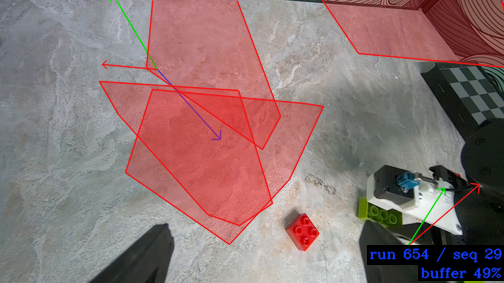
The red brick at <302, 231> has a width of 1.4 inches.
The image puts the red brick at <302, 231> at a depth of 10.6 inches.
